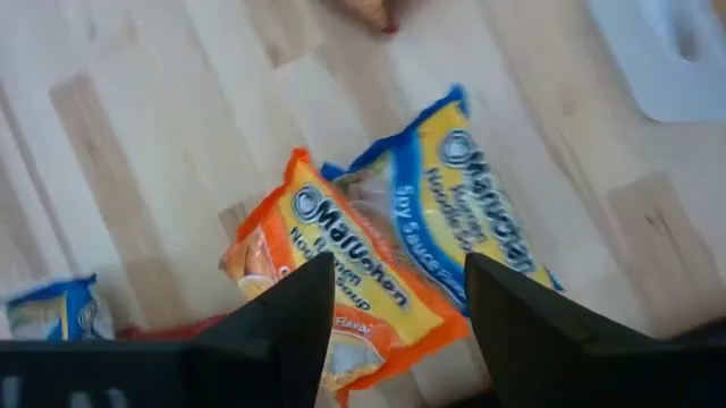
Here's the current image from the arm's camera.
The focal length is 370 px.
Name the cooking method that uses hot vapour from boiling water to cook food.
Steaming
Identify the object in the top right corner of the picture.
It is a smooth, pale white or light grey object with rounded corners, only partly in view.
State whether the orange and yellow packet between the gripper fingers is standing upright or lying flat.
Lying flat
Estimate the real-world distance between the blue packet seen at (465,237) and the surface at (464,348).
About 9.7 cm
Distance of the blue packet seen at (465,237) from the lens?
About 20.9 cm
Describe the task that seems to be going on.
The gripper seems to be reaching down to pick up seasoning packets from a wooden surface.
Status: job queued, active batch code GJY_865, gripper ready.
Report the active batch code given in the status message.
The active batch code is GJY_865.
